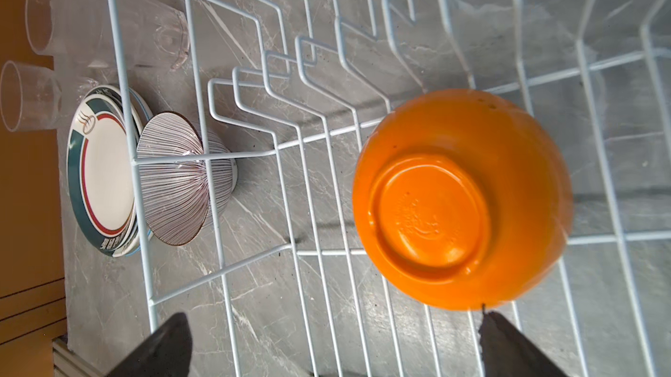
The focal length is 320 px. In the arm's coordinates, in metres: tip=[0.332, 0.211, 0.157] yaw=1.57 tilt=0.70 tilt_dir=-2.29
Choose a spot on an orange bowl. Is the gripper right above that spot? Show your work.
Orange bowl: pixel (432, 211)
Going straight down, the gripper lands at: (403, 261)
Error right in the picture ≈ 0.013 m
Error up in the picture ≈ 0.023 m
Picture right, in the arm's axes = (cos(yaw), sin(yaw)) = (cos(1.57), sin(1.57)) = (0.001, 1.000)
Picture up, in the arm's axes = (-sin(yaw), cos(yaw)) = (-1.000, 0.001)
Move = error right * picture right + error up * picture up = 0.013 * (0.001, 1.000) + 0.023 * (-1.000, 0.001) = (-0.023, 0.013) m
New position = tip + move = (0.332, 0.211) + (-0.023, 0.013) = (0.309, 0.224) m
Length of the move = sqrt((-0.023)^2 + 0.013^2) = 0.026 m
Lined up (within 0.02 m)? 0.026 >= 0.02, so no
